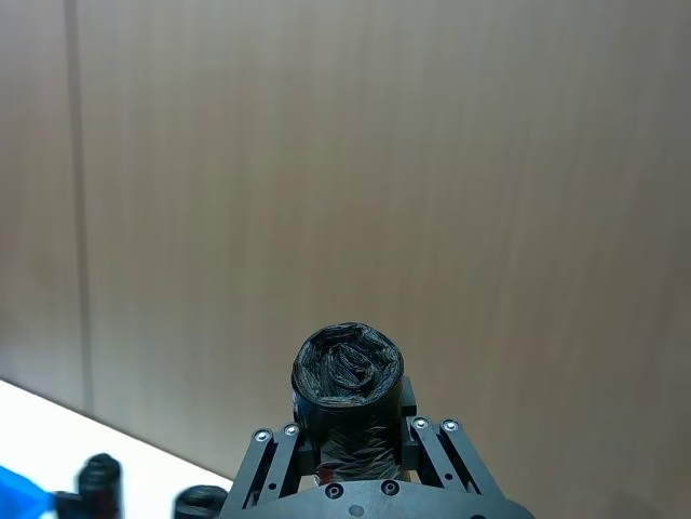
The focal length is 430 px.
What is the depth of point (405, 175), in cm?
40.1
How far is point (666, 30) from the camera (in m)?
0.307
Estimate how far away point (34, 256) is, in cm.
61.6
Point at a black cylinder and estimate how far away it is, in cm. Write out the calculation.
Pixel: (347, 368)
Edges: (293, 406), (400, 398)
Size in pixels = sqrt((400 - 293)**2 + (406 - 398)**2) = 107 px
True size ~ 3.5 cm
Distance from the camera = focal length * true size / size in pixels = 430 * 3.5 / 107 = 14.1 cm
